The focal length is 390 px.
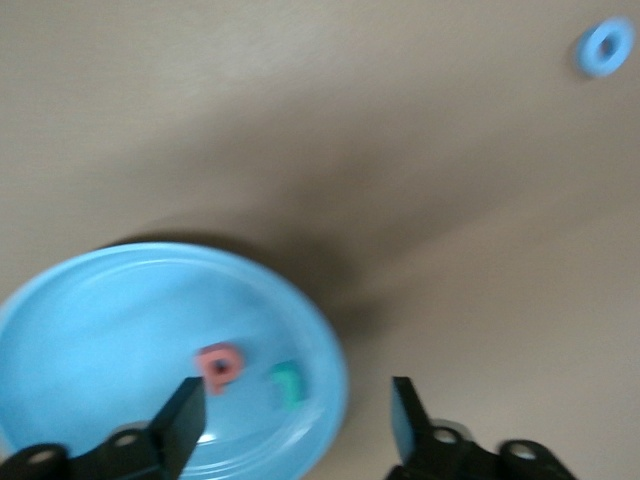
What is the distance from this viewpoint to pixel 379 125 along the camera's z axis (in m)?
0.211

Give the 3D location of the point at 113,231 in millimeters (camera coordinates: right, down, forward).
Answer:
(-116, -7, 213)

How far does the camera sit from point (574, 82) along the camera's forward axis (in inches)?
8.46

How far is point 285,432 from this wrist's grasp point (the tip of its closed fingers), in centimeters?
11.5

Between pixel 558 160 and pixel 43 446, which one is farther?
pixel 558 160

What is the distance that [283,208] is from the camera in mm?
220

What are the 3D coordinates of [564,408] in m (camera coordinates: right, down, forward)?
(0.189, 0.129, 0.300)

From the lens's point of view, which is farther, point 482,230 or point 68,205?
point 482,230

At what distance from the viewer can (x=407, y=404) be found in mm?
130

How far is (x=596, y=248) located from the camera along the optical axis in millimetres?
254

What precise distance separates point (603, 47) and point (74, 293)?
31.6 cm

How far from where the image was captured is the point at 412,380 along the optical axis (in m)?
0.273

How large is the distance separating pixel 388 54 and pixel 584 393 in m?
0.290

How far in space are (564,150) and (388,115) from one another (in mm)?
110

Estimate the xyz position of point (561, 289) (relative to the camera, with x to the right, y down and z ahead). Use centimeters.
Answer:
(16.2, 3.1, 26.2)

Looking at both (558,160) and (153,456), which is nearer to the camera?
(153,456)

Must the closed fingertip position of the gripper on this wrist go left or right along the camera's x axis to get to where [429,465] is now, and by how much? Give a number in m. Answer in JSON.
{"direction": "right", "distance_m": 0.037}

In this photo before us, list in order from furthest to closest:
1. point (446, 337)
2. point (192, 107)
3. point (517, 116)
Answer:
point (446, 337) > point (517, 116) > point (192, 107)

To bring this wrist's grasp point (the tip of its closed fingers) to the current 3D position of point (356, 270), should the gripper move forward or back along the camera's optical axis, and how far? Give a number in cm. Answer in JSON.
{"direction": "forward", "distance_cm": 7.4}

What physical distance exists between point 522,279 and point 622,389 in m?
0.144

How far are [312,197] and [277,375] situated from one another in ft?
0.374

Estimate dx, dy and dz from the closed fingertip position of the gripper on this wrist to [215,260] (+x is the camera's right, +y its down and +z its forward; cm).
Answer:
(-4.7, -5.4, 4.2)

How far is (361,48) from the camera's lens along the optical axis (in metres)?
0.196

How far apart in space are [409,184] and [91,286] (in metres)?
0.186

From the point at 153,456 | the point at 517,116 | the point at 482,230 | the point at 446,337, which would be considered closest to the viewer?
the point at 153,456

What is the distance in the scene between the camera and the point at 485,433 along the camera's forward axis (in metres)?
0.299

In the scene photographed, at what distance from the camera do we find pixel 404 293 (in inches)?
9.77
